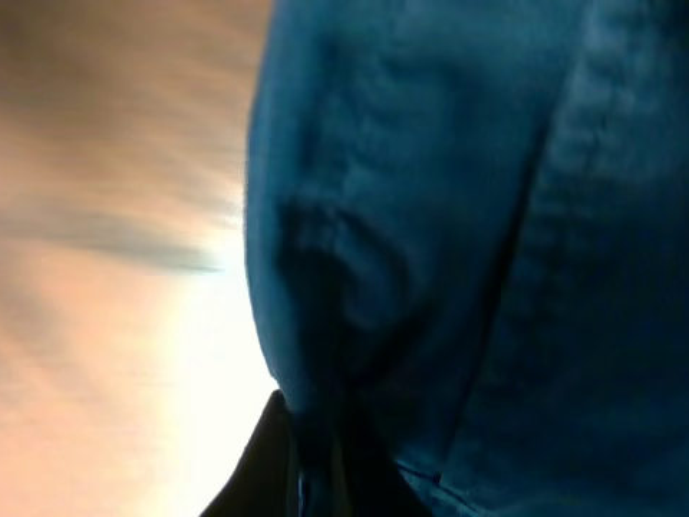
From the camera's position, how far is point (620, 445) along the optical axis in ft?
0.313

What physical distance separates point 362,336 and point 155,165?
60mm

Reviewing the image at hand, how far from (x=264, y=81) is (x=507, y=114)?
1.84 inches

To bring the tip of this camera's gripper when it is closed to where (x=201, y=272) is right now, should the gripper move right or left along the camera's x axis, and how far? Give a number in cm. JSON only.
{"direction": "left", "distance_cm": 2.7}

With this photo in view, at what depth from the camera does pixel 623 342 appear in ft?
0.297

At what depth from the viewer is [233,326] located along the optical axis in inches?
4.24

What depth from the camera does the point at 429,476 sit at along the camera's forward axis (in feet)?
0.343

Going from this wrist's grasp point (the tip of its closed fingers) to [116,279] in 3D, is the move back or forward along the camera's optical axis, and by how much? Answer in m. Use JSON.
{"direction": "forward", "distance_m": 0.019}

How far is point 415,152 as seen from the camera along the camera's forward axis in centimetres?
9.2

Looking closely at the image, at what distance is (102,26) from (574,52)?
95mm

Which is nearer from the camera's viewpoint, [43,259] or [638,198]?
[638,198]

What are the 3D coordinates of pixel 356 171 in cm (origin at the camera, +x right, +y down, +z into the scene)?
(0.2, -1.8, 9.5)

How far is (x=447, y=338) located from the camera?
0.323 ft

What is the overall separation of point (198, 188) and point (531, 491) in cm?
9.7

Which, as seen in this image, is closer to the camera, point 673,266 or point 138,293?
point 673,266

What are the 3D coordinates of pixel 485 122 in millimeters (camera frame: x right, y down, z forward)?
(26, -25, 88)

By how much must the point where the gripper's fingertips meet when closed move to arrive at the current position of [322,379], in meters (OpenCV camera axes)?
(0.002, -0.008, 0.005)

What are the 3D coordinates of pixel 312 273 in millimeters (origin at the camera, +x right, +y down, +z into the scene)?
(-7, 3, 101)

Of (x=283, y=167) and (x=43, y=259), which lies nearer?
(x=283, y=167)

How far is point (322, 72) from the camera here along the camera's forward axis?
8.9 cm

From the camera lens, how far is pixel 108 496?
13.4 cm

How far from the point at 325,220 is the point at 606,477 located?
7.8 cm

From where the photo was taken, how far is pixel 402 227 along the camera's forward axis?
9.5 centimetres

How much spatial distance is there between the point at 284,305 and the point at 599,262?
6.2cm

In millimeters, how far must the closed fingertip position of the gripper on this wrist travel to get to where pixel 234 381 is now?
27
